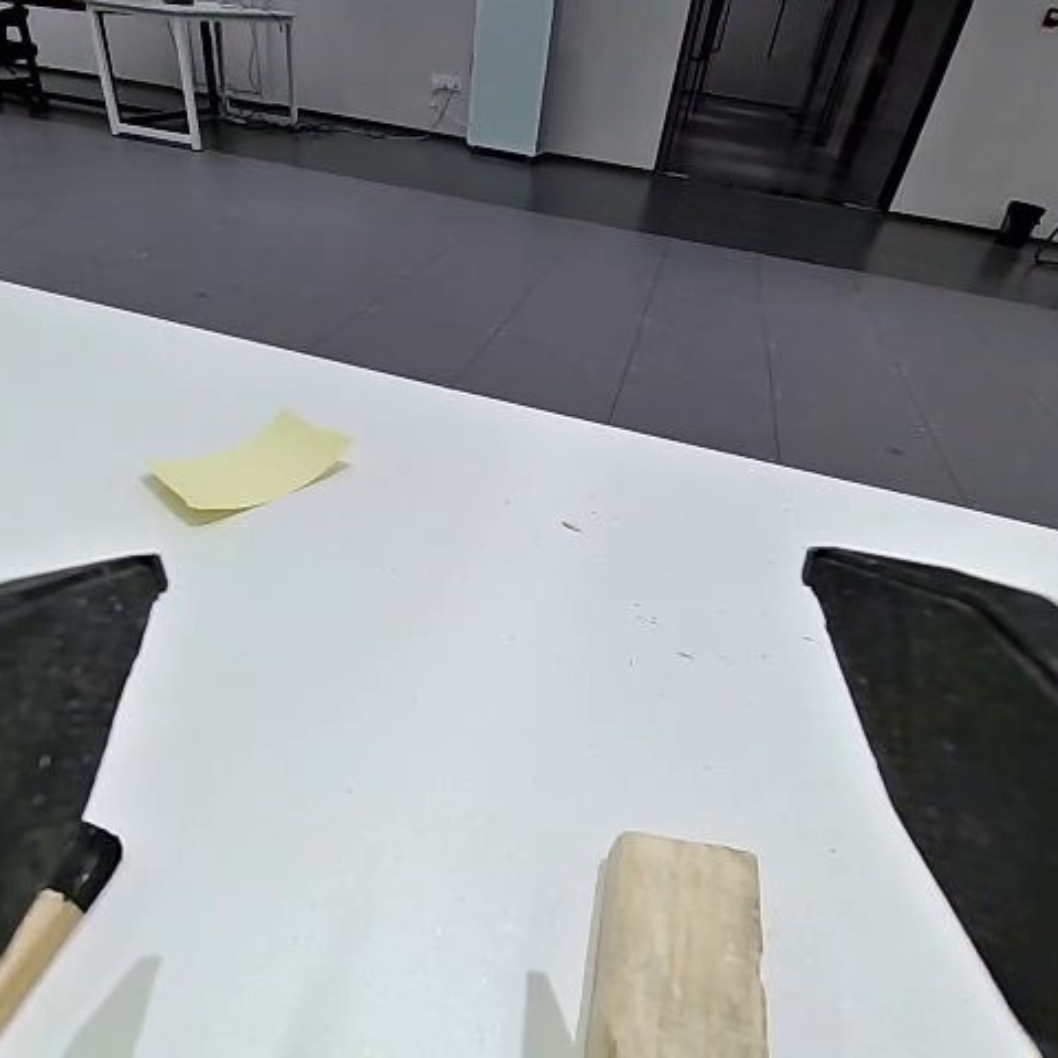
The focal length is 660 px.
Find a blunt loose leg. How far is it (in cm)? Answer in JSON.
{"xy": [675, 937], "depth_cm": 16.6}
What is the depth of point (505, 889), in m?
0.19
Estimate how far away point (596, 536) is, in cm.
32.8
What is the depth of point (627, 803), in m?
0.21
